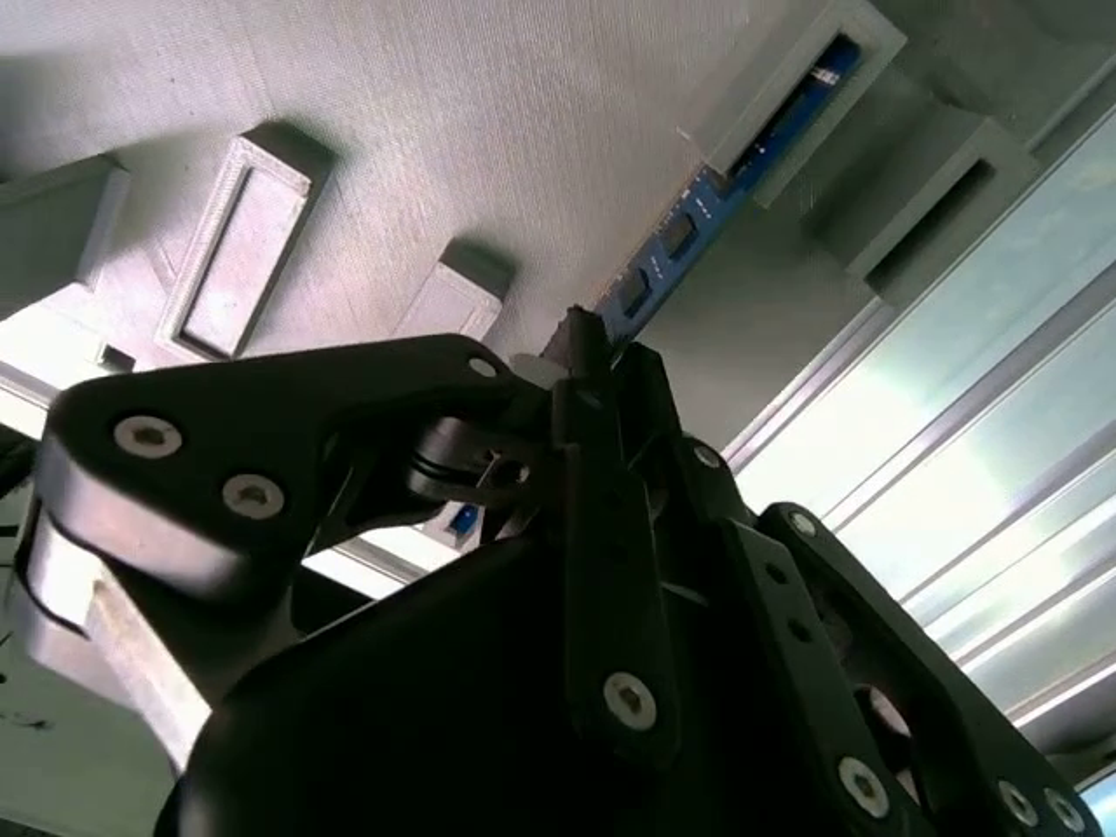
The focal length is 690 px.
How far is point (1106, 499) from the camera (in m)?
0.202
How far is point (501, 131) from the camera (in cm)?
14.7
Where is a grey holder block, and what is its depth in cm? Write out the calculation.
Pixel: (944, 187)
Edge pixels: (886, 161), (970, 245)
Size in pixels = √((970 - 886)² + (245 - 161)²) = 119 px
Physical size ≈ 2.4 cm
Distance = focal length · physical size / size in pixels = 690 · 2.4 / 119 = 13.9 cm
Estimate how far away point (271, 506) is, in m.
0.074
